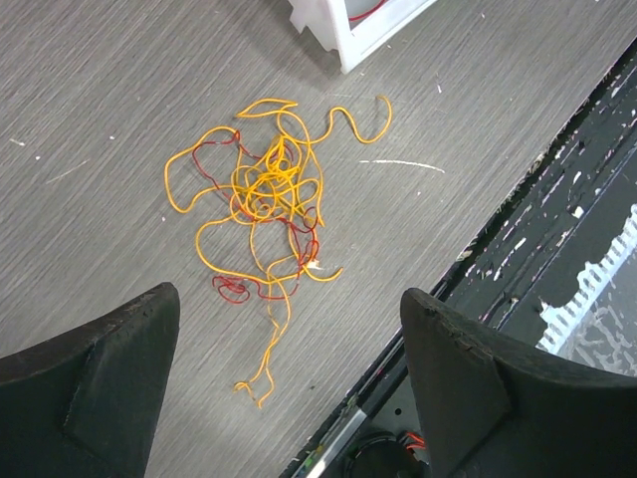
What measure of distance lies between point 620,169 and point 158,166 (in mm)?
431

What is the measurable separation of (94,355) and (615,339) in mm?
497

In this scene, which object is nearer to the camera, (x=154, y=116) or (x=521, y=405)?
(x=521, y=405)

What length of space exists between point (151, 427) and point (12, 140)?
289 mm

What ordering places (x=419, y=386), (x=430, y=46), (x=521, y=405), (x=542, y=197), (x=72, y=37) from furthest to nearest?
(x=542, y=197) > (x=430, y=46) > (x=72, y=37) > (x=419, y=386) > (x=521, y=405)

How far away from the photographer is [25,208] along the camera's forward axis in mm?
311

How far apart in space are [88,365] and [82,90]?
30.3 cm

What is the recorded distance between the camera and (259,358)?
0.36 meters

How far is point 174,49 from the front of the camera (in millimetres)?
330

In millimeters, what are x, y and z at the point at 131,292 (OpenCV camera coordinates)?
(-148, 42, 332)

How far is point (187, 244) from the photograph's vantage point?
34.1 centimetres

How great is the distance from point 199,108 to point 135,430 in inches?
11.08

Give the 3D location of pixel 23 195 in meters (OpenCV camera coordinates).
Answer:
(-0.222, -0.033, 0.310)

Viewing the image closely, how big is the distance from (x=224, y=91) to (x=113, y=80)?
0.08 metres

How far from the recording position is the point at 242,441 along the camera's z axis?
1.181ft

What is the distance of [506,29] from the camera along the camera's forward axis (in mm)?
397

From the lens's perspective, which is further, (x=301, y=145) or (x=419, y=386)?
(x=301, y=145)

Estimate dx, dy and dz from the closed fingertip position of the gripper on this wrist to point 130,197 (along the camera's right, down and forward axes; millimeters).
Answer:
(-136, -51, 179)

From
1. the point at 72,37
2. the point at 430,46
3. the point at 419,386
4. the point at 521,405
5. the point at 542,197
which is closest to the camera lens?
the point at 521,405

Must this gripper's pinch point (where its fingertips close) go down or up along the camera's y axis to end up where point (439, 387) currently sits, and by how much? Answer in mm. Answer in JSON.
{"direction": "down", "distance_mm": 19}

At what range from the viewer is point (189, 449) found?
1.148ft

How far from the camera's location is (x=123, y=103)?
32.3 cm

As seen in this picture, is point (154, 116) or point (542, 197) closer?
point (154, 116)

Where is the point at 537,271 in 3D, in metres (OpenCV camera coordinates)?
(0.207, 0.031, 0.417)

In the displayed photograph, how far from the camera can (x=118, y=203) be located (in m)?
0.33

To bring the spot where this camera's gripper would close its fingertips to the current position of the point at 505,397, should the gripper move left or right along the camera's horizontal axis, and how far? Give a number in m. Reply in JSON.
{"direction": "right", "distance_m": 0.043}

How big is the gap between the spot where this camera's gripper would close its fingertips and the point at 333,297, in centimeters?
22.7
